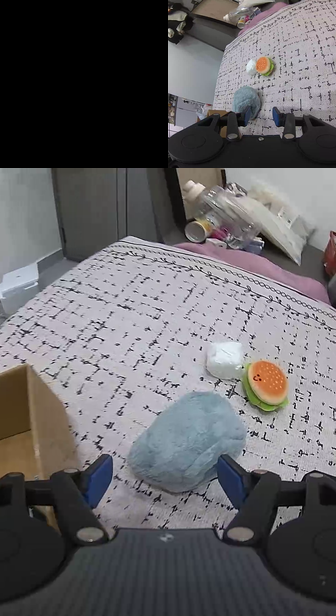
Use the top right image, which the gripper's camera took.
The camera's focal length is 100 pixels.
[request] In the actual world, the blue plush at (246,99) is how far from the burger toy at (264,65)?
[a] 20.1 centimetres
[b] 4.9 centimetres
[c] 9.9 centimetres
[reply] c
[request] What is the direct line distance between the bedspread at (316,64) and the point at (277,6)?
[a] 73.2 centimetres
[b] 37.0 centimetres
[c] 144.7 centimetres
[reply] b
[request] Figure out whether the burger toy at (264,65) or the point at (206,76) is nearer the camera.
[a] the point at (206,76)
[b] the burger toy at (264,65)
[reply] b
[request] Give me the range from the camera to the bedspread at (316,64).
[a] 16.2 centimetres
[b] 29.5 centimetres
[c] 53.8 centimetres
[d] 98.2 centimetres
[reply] a
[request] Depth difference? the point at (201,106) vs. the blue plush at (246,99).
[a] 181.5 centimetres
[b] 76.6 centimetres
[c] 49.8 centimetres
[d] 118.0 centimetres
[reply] d
